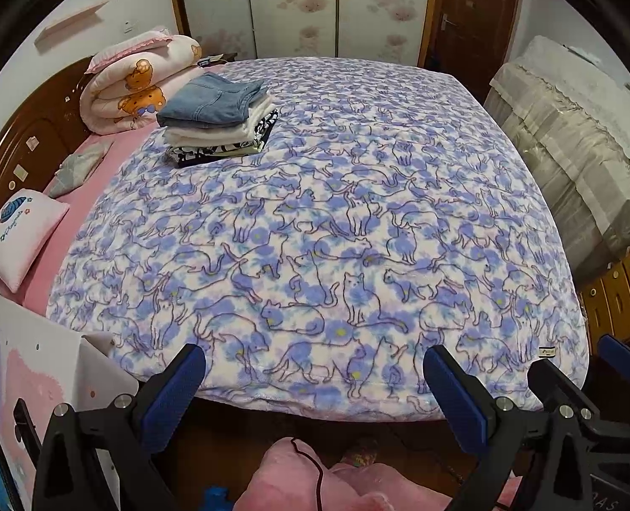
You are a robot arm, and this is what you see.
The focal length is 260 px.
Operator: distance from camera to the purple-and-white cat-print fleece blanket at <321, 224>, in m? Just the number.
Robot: 0.539
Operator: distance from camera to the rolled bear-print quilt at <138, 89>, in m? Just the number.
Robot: 0.787
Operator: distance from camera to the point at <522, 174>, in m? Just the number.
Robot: 0.646
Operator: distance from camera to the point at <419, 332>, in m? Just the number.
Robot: 0.414
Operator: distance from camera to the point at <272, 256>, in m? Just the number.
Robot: 0.503
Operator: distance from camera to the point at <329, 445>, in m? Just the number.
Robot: 0.732
